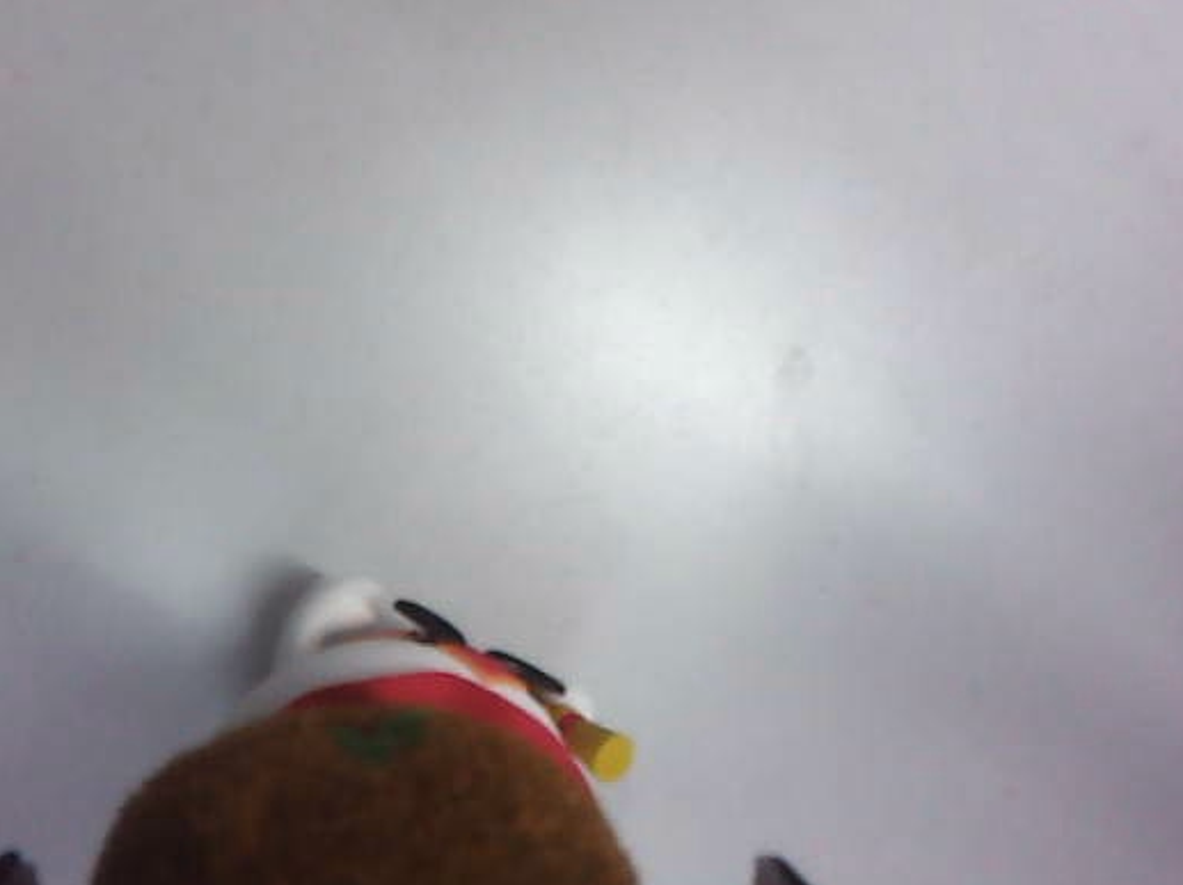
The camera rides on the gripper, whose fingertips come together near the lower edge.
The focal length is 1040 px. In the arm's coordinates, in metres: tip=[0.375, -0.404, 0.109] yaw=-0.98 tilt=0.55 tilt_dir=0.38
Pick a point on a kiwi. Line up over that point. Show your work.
Kiwi: at (369, 867)
Spot straight below the gripper: (389, 871)
Error right in the image ≈ -0.003 m
Error up in the image ≈ 0.008 m
Image right, in the arm's axes = (cos(yaw), sin(yaw)) = (cos(-0.98), sin(-0.98)) = (0.557, -0.830)
Image up, in the arm's axes = (-sin(yaw), cos(yaw)) = (0.830, 0.557)
Move = error right * image right + error up * image up = -0.003 * (0.557, -0.830) + 0.008 * (0.830, 0.557) = (0.005, 0.007) m
Goal = tip + move = (0.375, -0.404) + (0.005, 0.007) = (0.380, -0.397) m
Length of the move = sqrt(0.005^2 + 0.007^2) = 0.009 m
Already lined up (within 0.02 m)? 0.009 < 0.02, so yes
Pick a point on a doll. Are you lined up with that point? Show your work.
Doll: at (429, 671)
Spot straight below the gripper: (389, 871)
Error right in the image ≈ 0.005 m
Error up in the image ≈ 0.011 m
Image right, in the arm's axes = (cos(yaw), sin(yaw)) = (cos(-0.98), sin(-0.98)) = (0.557, -0.830)
Image up, in the arm's axes = (-sin(yaw), cos(yaw)) = (0.830, 0.557)
Move = error right * image right + error up * image up = 0.005 * (0.557, -0.830) + 0.011 * (0.830, 0.557) = (0.012, 0.002) m
Goal = tip + move = (0.375, -0.404) + (0.012, 0.002) = (0.387, -0.402) m
Length of the move = sqrt(0.012^2 + 0.002^2) = 0.012 m
Lined up (within 0.02 m)? 0.012 < 0.02, so yes
